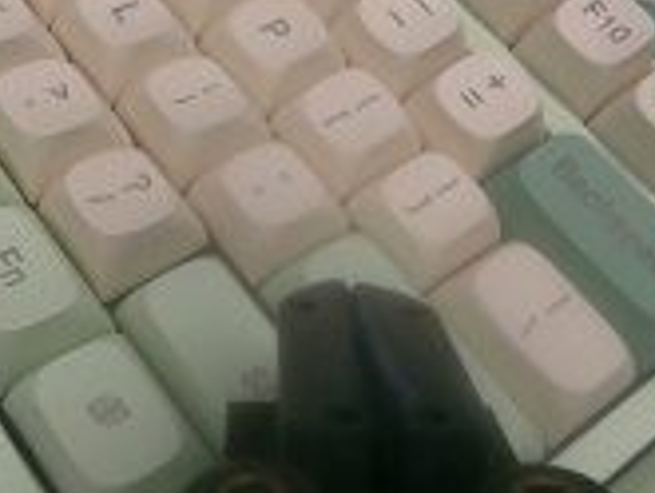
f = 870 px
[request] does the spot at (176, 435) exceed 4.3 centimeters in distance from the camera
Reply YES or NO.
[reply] YES
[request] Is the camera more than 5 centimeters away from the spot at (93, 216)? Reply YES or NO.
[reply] YES
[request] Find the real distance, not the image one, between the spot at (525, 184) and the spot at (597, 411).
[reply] 3.4 centimeters
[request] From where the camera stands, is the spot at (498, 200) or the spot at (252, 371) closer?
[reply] the spot at (252, 371)
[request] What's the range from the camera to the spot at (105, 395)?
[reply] 10.1 centimeters
